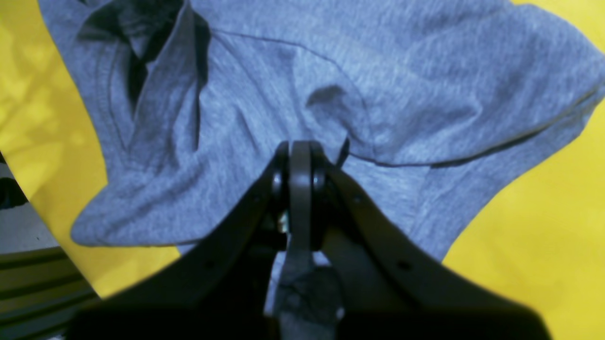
[request] Give the 3D distance separating the point at (422, 120) and the point at (208, 101). Round it.
[reply] 5 inches
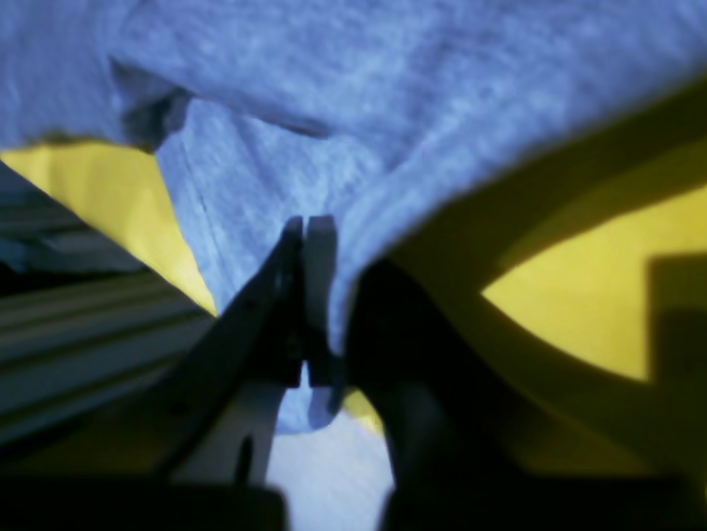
[request] Give the 3D distance separating the point at (705, 55) and the point at (252, 188). Round it.
[reply] 4 inches
